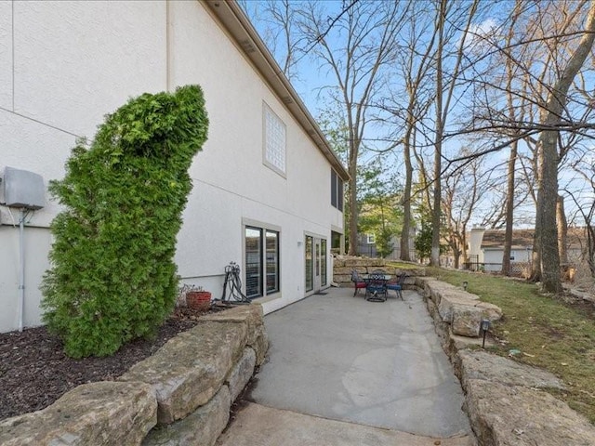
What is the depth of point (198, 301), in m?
4.574
